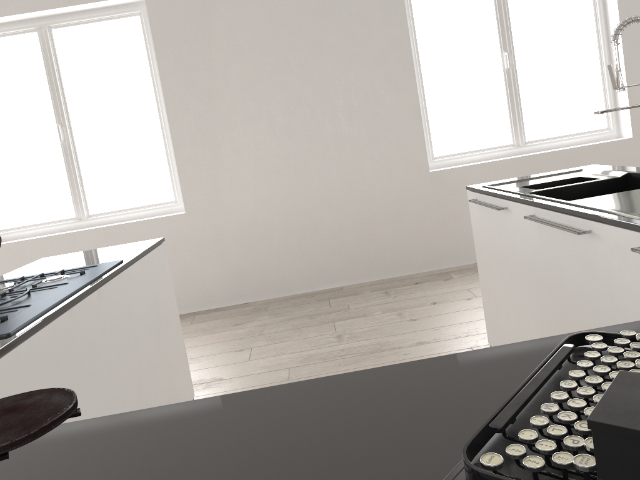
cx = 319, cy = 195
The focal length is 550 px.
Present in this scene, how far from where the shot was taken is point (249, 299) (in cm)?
463

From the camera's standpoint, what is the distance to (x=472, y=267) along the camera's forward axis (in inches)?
178

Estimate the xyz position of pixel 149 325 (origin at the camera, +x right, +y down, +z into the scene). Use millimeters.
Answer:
(-668, 508, 2167)

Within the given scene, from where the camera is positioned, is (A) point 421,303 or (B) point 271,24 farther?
(B) point 271,24

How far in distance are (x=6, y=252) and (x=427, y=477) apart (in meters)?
4.81

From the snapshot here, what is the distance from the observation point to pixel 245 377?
3.05 meters

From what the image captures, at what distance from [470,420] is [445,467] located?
0.08 meters

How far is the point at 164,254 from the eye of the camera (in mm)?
2551

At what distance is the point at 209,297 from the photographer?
4.61 metres

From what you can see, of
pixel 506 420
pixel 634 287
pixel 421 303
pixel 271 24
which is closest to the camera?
pixel 506 420

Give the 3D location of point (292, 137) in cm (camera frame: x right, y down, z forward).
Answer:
(-22, -48, 453)

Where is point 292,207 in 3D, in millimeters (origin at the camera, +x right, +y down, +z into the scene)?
(-225, 94, 4579)

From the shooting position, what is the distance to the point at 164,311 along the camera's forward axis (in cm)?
240

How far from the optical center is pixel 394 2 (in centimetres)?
447

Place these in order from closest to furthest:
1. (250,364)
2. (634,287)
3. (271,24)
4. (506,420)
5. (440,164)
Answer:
(506,420) < (634,287) < (250,364) < (271,24) < (440,164)

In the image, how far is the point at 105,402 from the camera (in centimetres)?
163

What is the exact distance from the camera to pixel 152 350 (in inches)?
84.5

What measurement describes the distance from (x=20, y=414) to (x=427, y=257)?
4.26 metres

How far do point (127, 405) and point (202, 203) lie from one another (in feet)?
9.31

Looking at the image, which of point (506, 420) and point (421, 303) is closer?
point (506, 420)

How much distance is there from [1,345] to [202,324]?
3.11 meters

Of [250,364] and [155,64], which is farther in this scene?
[155,64]

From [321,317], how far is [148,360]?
1927 mm
